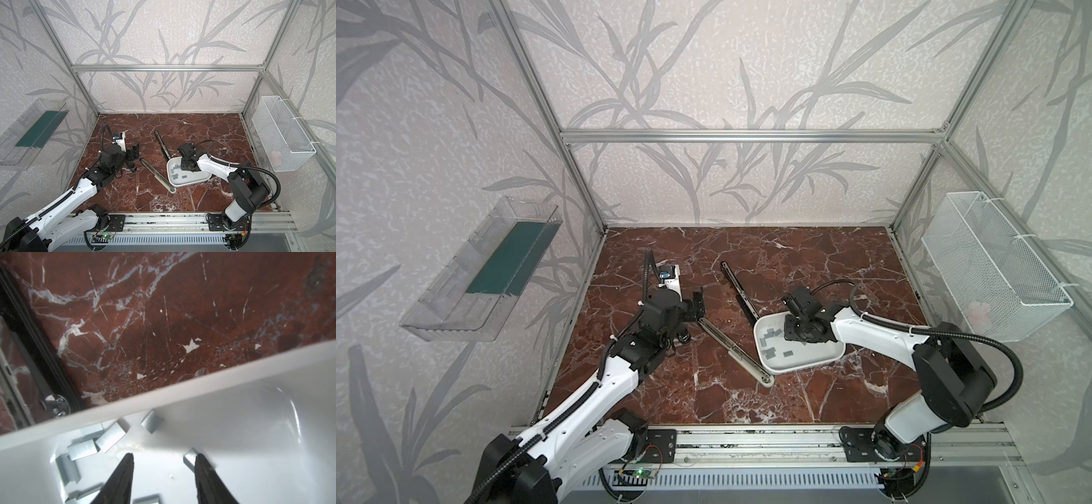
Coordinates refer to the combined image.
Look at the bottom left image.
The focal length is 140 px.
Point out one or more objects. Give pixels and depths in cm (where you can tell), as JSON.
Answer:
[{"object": "staples", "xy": [110, 437], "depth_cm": 11.9}, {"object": "shallow white plastic tray", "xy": [184, 386]}]

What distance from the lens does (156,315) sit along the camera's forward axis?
0.121m

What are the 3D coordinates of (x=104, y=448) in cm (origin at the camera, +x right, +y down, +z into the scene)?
(-5.5, 5.7, 12.2)

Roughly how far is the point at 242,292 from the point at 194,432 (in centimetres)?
11.1

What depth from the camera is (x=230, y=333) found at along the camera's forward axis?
0.384ft

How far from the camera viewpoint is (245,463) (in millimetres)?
117

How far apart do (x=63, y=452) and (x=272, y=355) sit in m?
0.195

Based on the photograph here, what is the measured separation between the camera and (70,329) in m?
0.128

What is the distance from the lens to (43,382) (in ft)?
0.397

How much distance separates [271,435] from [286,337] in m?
0.072

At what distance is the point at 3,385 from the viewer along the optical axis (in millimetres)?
98

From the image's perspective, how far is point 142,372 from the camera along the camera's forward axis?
4.95 inches

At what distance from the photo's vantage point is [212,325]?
0.387 feet

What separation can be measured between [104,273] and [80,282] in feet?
0.077

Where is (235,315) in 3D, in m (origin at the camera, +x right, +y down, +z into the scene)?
(0.053, -0.046, 0.116)
